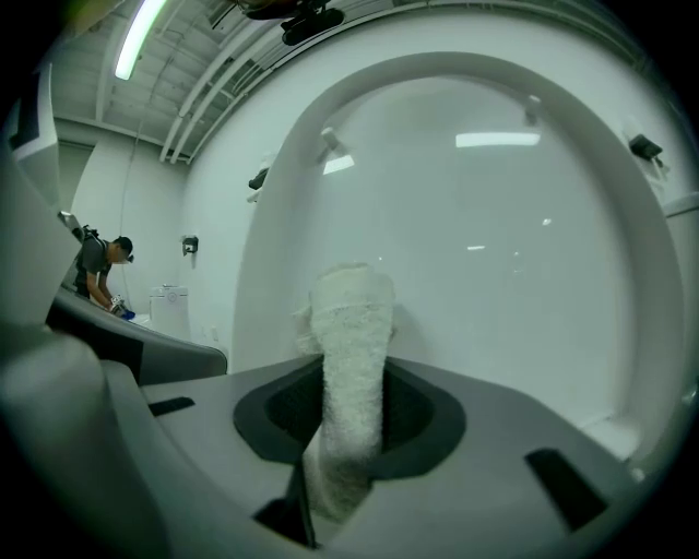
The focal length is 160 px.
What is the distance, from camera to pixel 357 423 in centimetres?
7.0

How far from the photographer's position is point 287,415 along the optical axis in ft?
0.191

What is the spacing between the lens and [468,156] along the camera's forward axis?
113mm

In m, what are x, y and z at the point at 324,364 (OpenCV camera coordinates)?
(-0.014, 0.050, 0.087)

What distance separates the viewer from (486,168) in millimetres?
106

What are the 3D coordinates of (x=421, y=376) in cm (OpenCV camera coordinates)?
(3.4, 4.7, 6.7)

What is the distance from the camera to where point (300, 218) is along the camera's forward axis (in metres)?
0.168

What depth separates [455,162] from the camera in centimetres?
11.7

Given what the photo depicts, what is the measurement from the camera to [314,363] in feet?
0.293

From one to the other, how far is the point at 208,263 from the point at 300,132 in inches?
48.89

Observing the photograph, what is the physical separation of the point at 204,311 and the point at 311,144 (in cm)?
139.0

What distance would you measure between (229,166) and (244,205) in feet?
1.728

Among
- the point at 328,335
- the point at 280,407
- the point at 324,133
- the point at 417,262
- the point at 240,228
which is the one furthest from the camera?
the point at 240,228

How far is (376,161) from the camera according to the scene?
0.148 m

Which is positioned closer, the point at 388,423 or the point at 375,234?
the point at 388,423

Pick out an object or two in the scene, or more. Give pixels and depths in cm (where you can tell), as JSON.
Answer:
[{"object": "lid", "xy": [493, 217]}, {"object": "rolled strip", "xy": [353, 351], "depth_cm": 8.1}, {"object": "person", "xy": [98, 273]}]

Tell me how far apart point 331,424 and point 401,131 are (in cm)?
26.2

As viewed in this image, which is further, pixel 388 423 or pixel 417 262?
pixel 417 262
